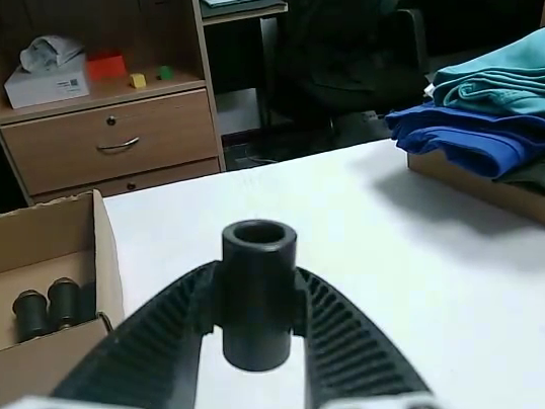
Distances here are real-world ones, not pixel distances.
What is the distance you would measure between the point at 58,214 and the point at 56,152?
2.453 ft

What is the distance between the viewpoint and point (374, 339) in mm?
102

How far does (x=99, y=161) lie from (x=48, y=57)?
274 millimetres

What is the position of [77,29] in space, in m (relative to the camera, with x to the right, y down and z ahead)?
(-0.484, -0.434, 1.130)

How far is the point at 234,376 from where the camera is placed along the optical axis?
0.251m

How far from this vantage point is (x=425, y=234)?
0.336 meters

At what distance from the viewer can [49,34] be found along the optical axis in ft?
3.665

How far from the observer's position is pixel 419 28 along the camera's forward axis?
1401 mm

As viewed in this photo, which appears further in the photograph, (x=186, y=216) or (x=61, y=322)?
(x=186, y=216)

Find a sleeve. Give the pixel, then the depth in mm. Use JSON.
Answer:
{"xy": [258, 259], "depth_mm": 118}

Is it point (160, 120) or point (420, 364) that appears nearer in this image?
point (420, 364)

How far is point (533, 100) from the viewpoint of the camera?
0.306 meters

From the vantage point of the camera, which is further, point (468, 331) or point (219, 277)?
point (468, 331)

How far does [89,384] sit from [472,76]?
344 mm

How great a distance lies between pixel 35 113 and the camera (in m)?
0.961

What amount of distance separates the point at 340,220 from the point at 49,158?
85.9 centimetres

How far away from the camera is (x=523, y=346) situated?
24.9cm

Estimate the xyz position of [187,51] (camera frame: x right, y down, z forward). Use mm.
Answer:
(-205, -372, 1109)
